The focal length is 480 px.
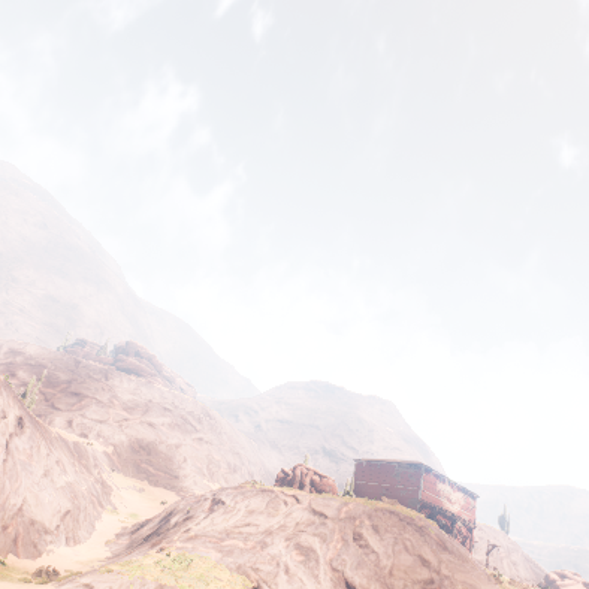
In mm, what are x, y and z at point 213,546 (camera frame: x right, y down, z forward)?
(-4381, 13528, 25913)

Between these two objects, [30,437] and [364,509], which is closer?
[364,509]

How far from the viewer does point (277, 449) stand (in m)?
79.5

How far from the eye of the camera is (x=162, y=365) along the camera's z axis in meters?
76.1

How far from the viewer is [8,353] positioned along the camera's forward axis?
210 ft

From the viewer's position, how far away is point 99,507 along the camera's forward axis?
37588mm

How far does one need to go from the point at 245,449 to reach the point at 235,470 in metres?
6.24

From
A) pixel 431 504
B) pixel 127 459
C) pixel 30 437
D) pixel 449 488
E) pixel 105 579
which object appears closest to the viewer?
pixel 105 579

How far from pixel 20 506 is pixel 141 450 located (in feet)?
97.0

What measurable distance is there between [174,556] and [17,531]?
929cm

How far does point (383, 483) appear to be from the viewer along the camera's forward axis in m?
46.5

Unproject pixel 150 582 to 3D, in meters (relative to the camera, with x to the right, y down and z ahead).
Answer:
(-6.10, 12.18, 20.45)

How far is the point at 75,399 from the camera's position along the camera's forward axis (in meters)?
59.3

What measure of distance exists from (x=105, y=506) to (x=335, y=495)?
19.3 m

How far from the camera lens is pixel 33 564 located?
2503 centimetres

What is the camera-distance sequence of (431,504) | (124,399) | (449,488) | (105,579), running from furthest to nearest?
(124,399)
(449,488)
(431,504)
(105,579)

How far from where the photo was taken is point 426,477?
4451 centimetres

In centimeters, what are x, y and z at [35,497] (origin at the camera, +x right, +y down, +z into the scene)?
(-1554, 1217, 2886)

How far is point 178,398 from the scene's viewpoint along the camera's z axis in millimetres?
67108

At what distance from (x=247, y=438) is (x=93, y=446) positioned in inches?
1147

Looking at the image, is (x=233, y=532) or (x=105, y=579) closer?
(x=105, y=579)

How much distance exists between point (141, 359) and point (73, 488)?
39.9m
